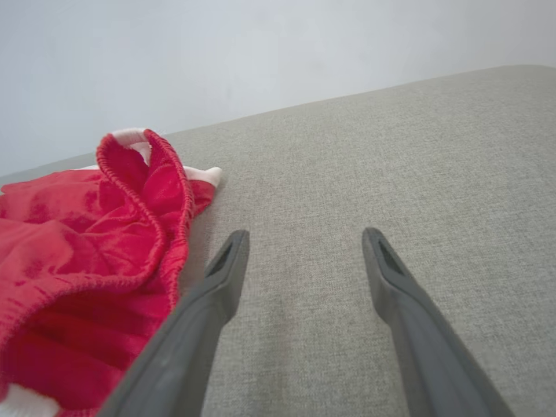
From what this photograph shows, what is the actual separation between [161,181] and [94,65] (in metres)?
0.493

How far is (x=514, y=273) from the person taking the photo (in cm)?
12.3

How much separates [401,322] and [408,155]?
7.01 inches

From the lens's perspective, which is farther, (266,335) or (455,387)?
(266,335)

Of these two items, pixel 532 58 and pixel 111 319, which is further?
pixel 532 58

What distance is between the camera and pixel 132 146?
205mm

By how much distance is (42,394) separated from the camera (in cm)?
10.8

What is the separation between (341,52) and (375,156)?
35.8 cm

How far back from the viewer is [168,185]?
7.81 inches

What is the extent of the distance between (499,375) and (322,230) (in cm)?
11.4

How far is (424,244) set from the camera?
0.150 meters

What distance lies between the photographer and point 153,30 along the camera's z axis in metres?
0.516

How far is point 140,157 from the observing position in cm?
21.1

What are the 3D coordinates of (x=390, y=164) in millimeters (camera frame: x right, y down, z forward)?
(87, -34, 212)

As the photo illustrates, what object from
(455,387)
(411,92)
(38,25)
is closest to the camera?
(455,387)

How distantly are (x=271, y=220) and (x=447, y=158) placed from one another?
14.0cm

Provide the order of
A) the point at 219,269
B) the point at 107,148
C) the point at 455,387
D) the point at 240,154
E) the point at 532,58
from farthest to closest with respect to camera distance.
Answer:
the point at 532,58
the point at 240,154
the point at 107,148
the point at 219,269
the point at 455,387

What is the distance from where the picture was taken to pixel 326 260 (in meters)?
0.160

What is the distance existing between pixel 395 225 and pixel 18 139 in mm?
798

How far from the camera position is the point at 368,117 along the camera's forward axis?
0.288 meters

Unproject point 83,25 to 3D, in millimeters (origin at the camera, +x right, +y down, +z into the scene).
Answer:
(-322, -304, 521)

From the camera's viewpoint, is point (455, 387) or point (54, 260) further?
point (54, 260)

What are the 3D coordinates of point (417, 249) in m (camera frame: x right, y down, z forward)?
(0.078, 0.023, 0.149)
